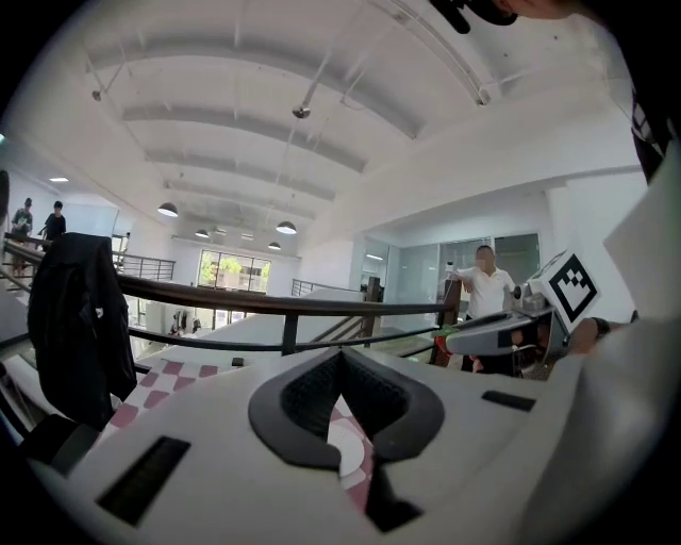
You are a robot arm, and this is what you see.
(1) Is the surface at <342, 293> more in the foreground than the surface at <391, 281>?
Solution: yes
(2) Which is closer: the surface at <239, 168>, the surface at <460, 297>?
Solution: the surface at <460, 297>
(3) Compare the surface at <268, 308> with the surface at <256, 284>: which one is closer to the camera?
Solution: the surface at <268, 308>
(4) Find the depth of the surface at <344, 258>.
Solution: 404 centimetres
